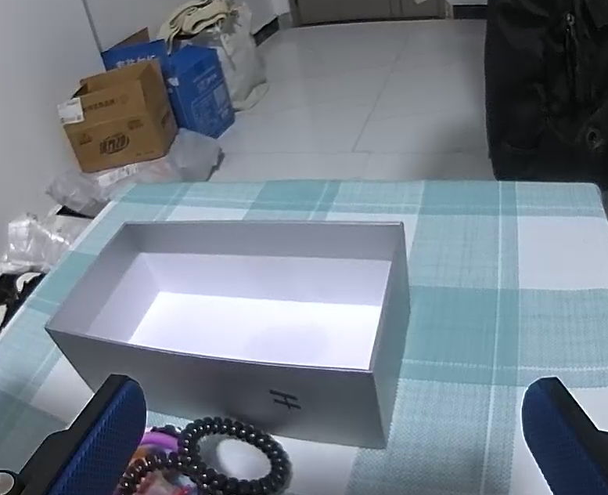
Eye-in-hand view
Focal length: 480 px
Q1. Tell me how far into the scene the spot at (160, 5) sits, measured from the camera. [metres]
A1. about 1.56 metres

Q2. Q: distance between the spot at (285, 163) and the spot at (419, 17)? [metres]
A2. about 1.51 metres

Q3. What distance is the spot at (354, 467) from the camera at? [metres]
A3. about 0.21 metres

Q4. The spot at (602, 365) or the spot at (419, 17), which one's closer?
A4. the spot at (602, 365)

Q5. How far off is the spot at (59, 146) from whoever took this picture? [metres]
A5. about 1.22 metres

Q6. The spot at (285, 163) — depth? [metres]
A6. about 1.32 metres

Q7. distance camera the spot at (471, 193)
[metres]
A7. about 0.36 metres

